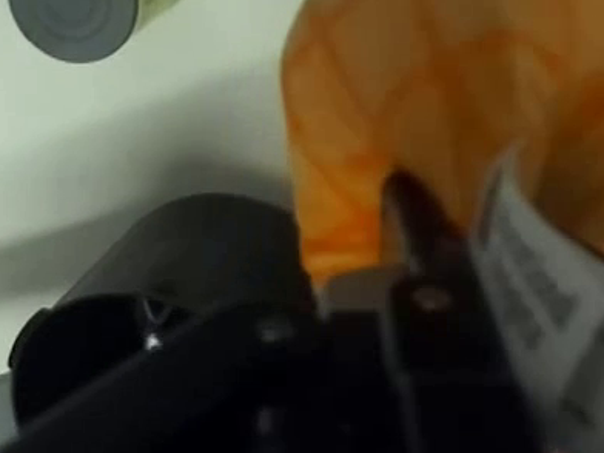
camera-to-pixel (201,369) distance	11.5 centimetres
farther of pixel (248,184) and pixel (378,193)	pixel (248,184)
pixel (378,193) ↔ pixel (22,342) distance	24.3 centimetres
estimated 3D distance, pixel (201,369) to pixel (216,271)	25.0 centimetres
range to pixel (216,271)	36.5 centimetres
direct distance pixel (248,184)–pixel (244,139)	1.8 centimetres
